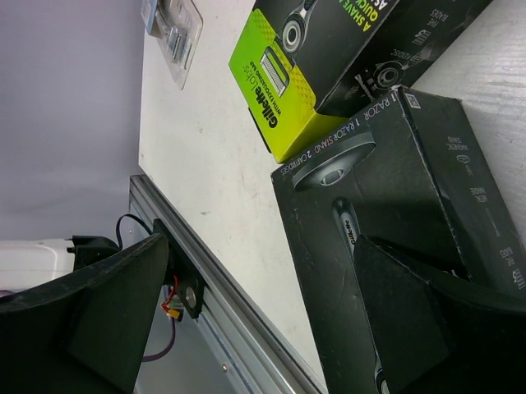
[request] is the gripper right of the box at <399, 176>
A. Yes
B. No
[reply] B.
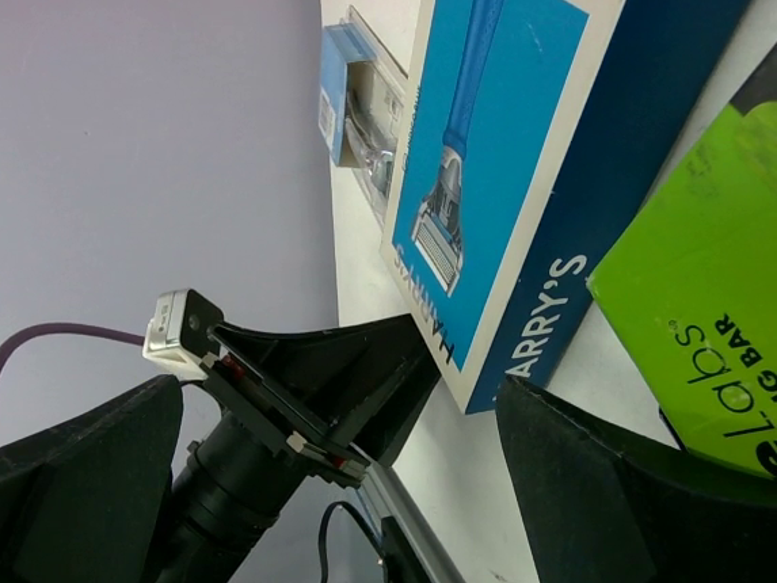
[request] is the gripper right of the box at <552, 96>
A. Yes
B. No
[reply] B.
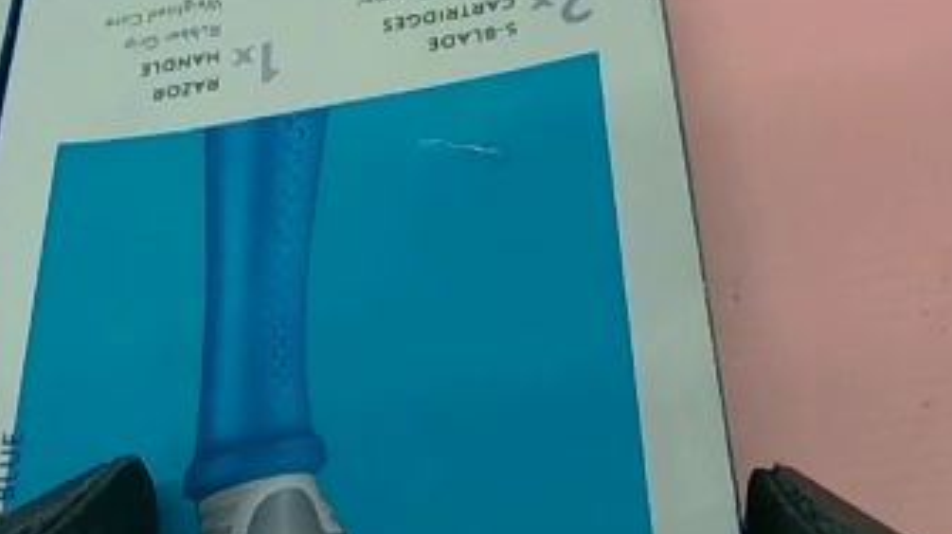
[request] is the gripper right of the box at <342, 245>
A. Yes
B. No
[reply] A.
